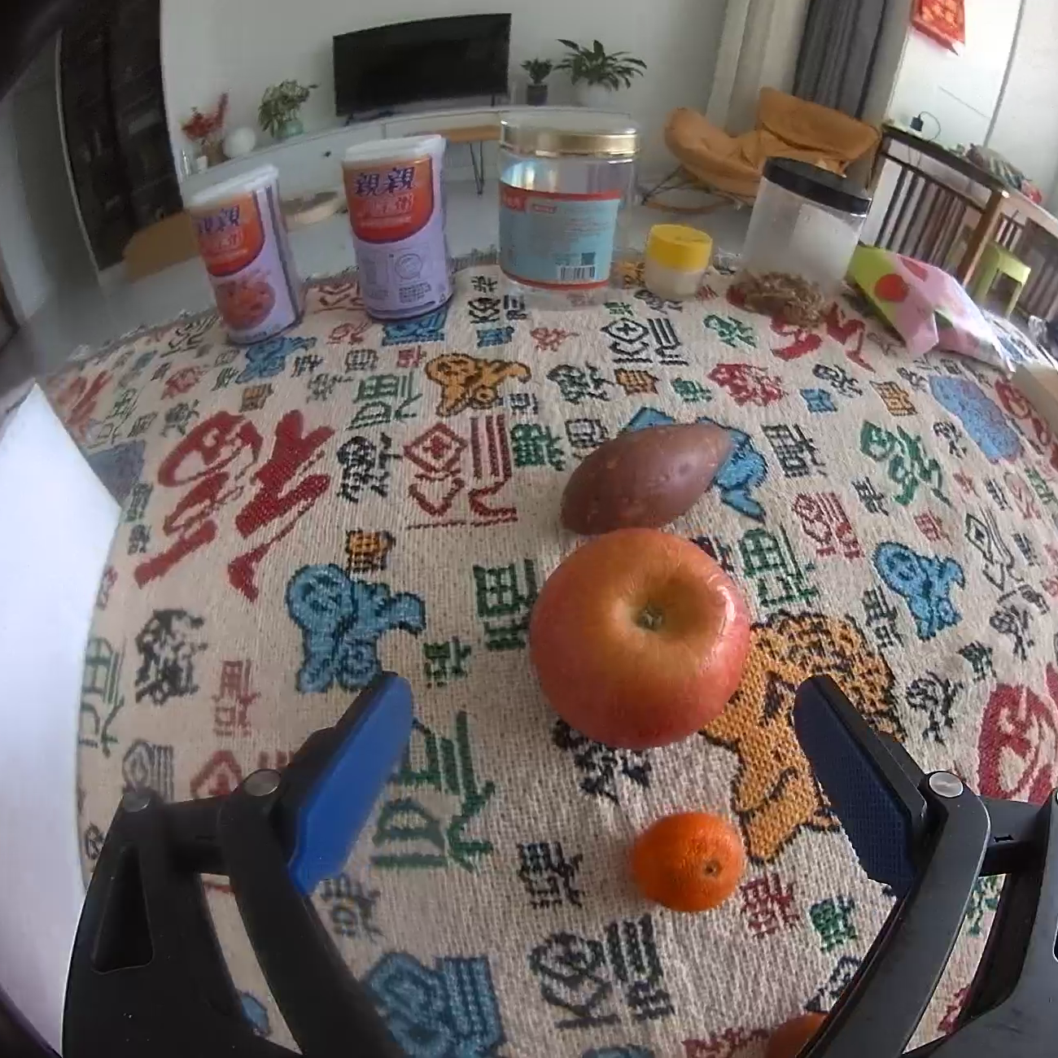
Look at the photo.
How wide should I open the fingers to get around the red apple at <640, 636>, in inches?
roughly 2.5 inches
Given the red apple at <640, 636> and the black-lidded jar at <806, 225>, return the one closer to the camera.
It's the red apple.
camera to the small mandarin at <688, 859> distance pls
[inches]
4.6 inches, roughly.
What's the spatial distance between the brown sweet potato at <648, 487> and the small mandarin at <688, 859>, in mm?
roughly 128 millimeters
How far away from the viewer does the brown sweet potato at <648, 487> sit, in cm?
I'd say 18.6 centimeters.
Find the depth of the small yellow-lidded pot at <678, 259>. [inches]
Approximately 12.0 inches.
